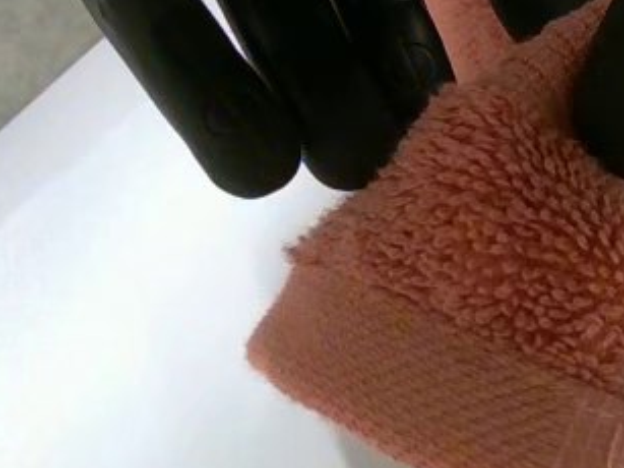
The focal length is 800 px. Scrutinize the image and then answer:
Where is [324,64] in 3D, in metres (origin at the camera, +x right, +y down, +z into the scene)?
(0.002, -0.026, 0.122)

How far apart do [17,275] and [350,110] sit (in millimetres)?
314

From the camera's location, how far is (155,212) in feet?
1.14

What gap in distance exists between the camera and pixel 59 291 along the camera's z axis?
35.7 centimetres

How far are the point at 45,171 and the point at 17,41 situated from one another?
15.9 centimetres

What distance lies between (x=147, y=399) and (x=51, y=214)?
0.19 m

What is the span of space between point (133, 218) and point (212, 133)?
0.811 feet

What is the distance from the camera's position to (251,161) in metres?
0.12

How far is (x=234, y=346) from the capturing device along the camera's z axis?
0.828 feet

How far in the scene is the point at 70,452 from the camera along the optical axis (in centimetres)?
27.5

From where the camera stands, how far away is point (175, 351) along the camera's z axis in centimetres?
27.2

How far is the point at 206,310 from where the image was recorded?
0.904 ft

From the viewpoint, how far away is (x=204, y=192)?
33.1 centimetres

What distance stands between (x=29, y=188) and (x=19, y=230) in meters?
0.04

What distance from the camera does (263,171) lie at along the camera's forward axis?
0.403 feet

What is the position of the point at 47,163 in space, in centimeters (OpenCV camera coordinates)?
(-14.8, -4.1, 48.2)

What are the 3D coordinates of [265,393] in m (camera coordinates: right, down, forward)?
(-0.012, 0.044, 0.230)
